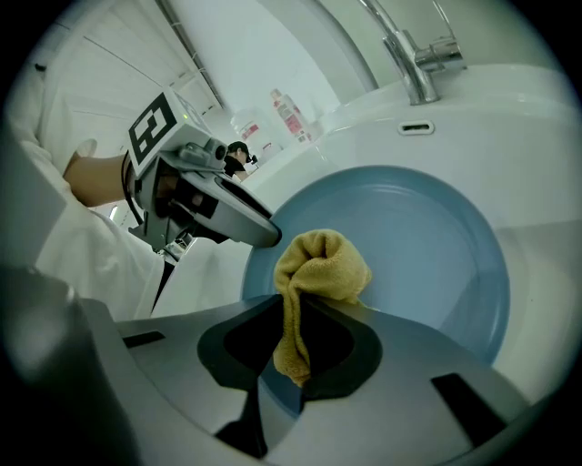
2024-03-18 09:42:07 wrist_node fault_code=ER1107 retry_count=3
- How far back from the surface at 192,157 is the surface at 298,141 along the optical axis?
- about 33.2 centimetres
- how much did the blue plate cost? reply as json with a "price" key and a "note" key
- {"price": null, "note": "can't tell the price from a photo"}
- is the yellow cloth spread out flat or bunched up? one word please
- bunched
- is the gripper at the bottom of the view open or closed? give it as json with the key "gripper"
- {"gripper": "closed"}
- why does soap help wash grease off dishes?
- soap molecules have one end that grabs grease and another that grabs water, so the grease gets carried away when you rinse.
- Report the depth value at the yellow cloth @ 318,269.
- about 9.7 centimetres
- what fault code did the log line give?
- the fault code in the log is ER1107.
